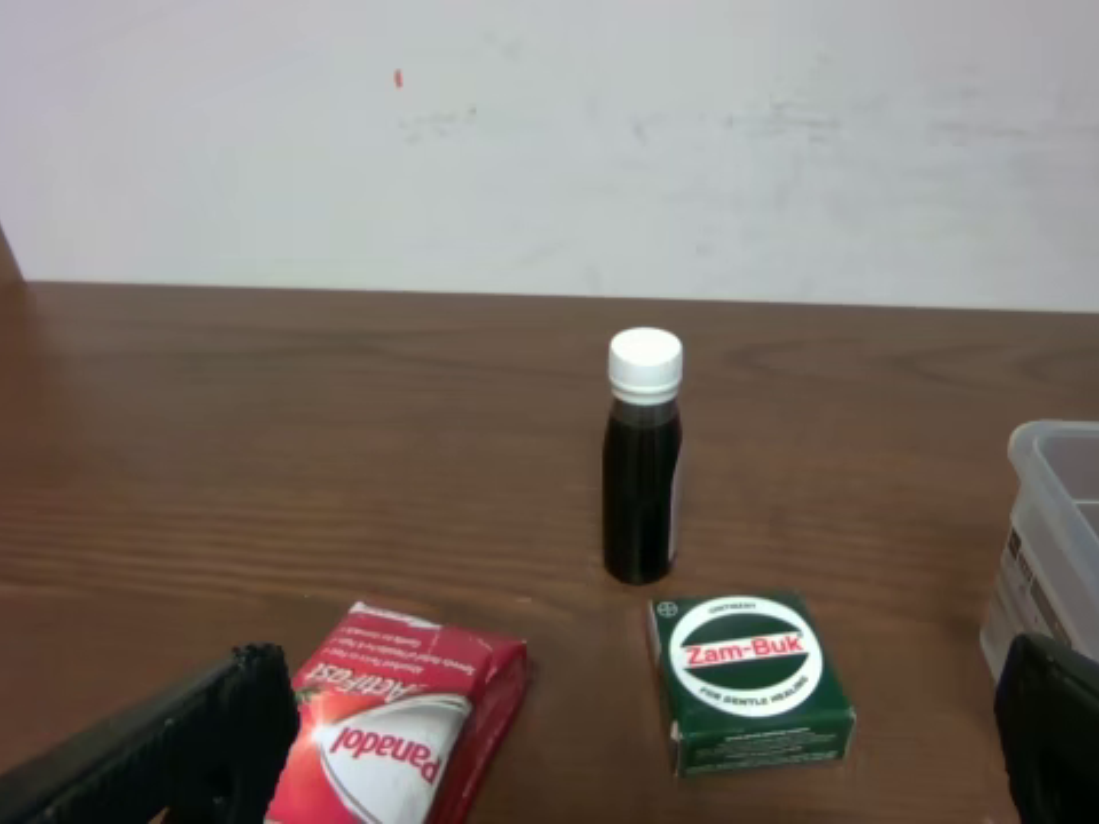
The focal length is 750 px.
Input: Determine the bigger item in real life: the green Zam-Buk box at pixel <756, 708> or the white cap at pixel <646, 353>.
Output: the green Zam-Buk box
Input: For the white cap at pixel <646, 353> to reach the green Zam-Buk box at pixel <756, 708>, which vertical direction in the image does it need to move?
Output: down
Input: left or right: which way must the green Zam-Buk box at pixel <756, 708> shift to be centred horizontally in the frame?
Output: left
